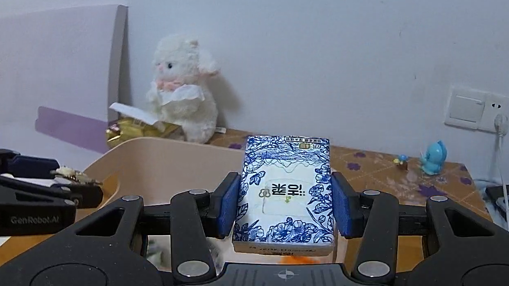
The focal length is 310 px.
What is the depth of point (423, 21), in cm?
55.8
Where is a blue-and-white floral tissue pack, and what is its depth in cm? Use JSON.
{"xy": [283, 203], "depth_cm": 12.3}
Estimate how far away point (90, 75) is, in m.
0.667
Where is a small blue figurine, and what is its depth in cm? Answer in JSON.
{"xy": [431, 161], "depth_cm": 56.8}
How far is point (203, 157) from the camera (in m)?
0.391
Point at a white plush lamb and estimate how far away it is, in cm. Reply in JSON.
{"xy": [179, 96], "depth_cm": 57.4}
